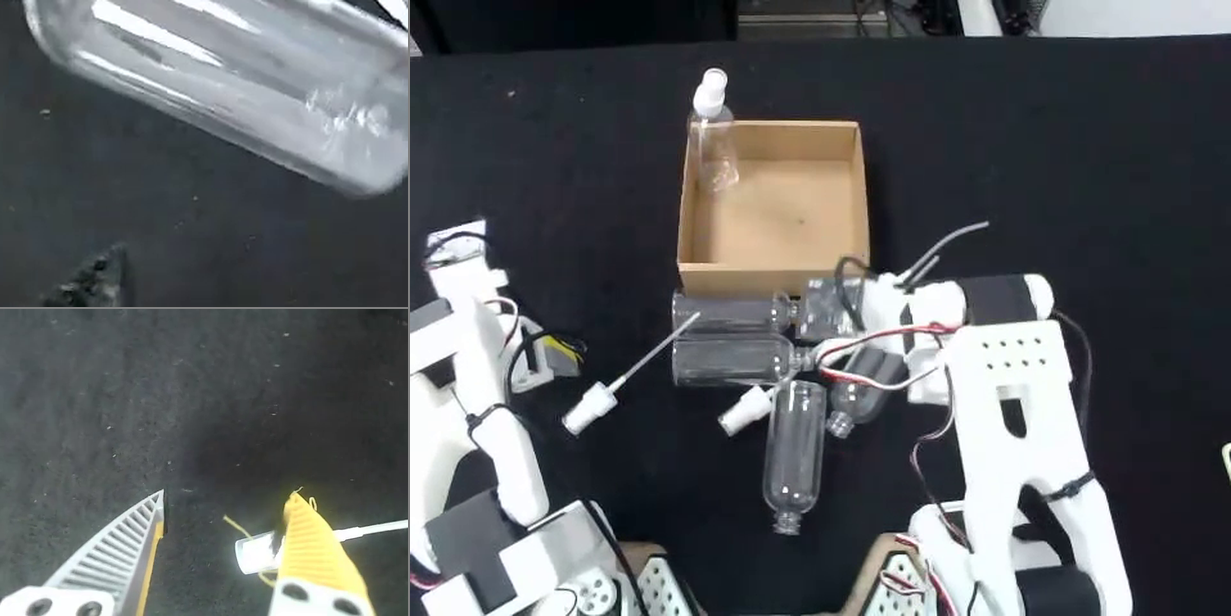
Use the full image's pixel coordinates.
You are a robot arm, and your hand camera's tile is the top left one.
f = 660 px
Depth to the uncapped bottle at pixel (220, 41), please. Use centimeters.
Depth: 17.2 cm.
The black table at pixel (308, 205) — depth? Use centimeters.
Somewhere near 20.9 cm.
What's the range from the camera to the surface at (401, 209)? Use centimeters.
Its depth is about 21.5 cm.
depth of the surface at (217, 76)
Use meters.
Maybe 0.175 m.
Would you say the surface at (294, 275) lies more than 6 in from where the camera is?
yep
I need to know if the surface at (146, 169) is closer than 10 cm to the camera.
nope
